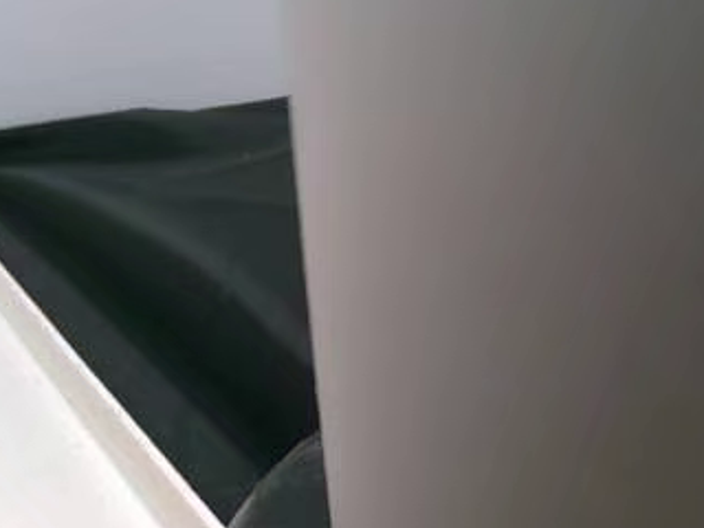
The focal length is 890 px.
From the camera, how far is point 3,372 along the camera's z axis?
278 millimetres

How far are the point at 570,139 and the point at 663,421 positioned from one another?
0.057 feet

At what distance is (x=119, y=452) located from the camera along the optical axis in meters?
0.235

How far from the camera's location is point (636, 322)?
4.7 cm

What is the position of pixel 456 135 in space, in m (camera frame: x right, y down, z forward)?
(0.006, -0.007, 0.046)

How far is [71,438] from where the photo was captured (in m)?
0.248

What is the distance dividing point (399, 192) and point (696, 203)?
1.6cm

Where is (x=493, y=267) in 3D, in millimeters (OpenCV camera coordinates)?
(8, 0, 48)

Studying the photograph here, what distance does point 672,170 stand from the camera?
0.142ft

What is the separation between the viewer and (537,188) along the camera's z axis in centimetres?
4.5

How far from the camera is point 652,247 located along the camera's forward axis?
0.045 m

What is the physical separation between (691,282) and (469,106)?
0.015 m

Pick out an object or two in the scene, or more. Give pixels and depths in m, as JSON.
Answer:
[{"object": "leg", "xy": [661, 271], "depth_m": 0.045}]

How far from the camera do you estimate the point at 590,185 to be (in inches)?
1.76
